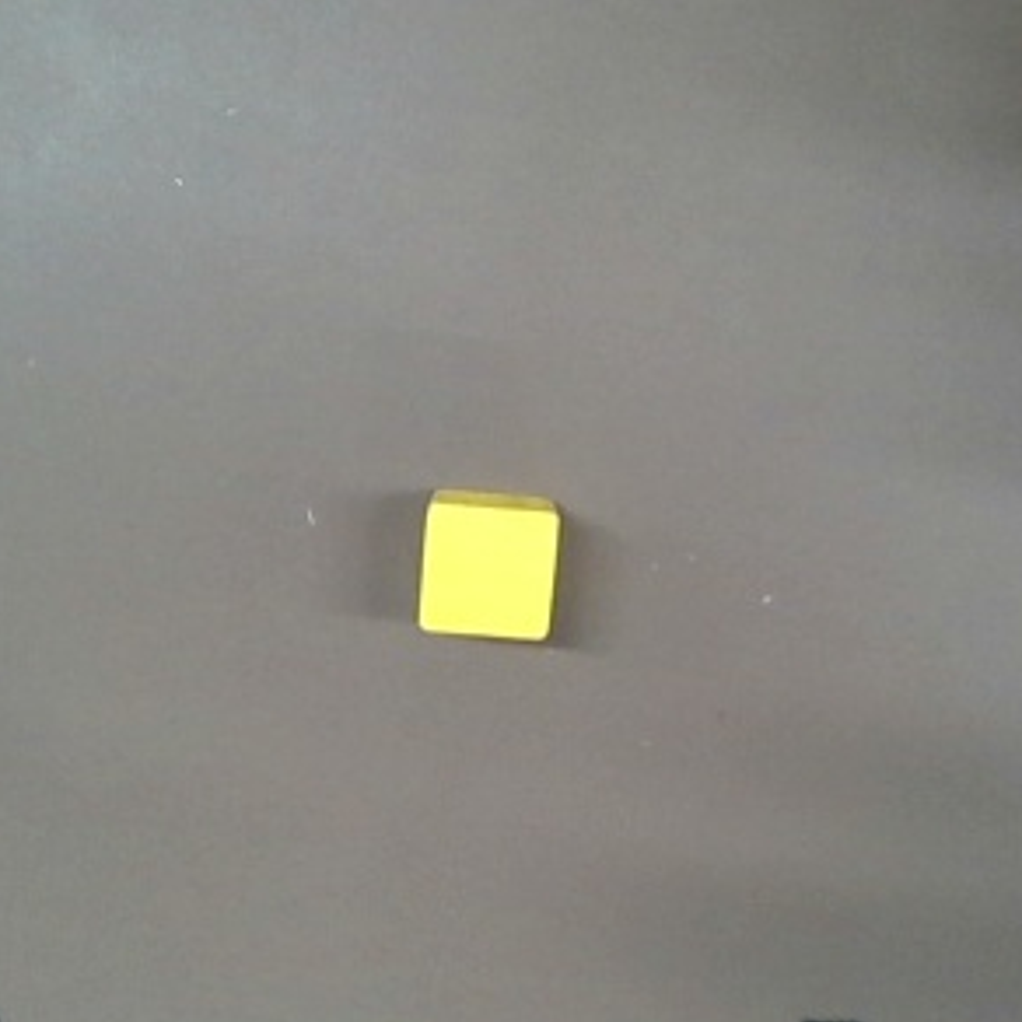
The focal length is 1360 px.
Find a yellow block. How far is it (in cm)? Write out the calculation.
Location: (488, 547)
Edges: (483, 633), (495, 494)
Size in pixels = √((495 − 483)² + (633 − 494)²) = 140 px
True size ≈ 5.4 cm
Distance = focal length × true size / size in pixels = 1360 × 5.4 / 140 = 52.5 cm
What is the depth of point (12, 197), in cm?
54.6
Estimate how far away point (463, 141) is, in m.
0.537
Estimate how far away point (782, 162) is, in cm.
53.4
